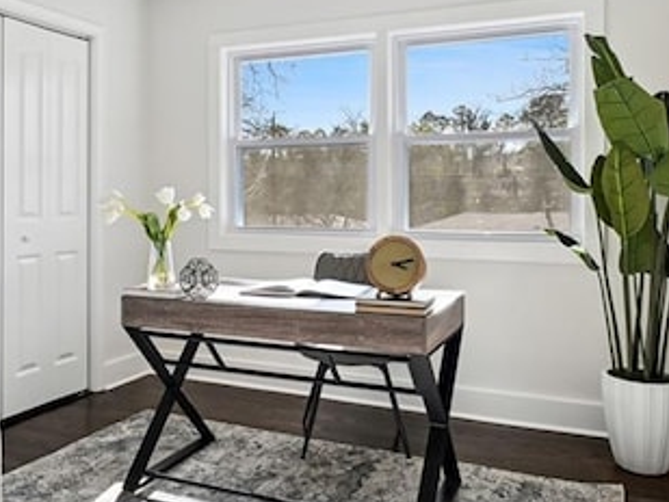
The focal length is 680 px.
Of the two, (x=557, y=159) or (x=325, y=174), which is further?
(x=325, y=174)

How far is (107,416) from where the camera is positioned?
12.3ft

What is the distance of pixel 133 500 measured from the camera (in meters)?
2.72

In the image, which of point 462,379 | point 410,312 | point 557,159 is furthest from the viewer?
point 462,379

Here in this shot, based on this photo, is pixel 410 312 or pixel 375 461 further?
pixel 375 461

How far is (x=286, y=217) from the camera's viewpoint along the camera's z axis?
4285mm

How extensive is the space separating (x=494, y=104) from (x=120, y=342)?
275 centimetres

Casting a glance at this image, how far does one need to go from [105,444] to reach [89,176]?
164 cm

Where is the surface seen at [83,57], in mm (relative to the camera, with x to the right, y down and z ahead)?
(-1536, -1189, 4000)

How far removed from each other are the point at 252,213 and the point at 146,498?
2.06 metres

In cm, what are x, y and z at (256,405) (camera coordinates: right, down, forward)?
(-45, 86, 392)

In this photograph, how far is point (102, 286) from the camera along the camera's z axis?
13.8 ft

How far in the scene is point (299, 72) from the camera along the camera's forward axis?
4.18m

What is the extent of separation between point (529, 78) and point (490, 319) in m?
1.32

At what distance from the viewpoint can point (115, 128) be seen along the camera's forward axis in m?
4.25

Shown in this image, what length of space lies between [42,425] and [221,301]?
173 cm

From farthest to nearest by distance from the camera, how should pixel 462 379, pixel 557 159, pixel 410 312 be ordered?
pixel 462 379, pixel 557 159, pixel 410 312

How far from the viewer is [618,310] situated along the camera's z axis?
11.3 feet

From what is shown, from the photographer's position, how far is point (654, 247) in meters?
2.87

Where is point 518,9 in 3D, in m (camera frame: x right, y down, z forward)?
(0.98, -1.29, 3.51)

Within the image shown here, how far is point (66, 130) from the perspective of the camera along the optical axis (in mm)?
3900

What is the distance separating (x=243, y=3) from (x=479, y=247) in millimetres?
2138
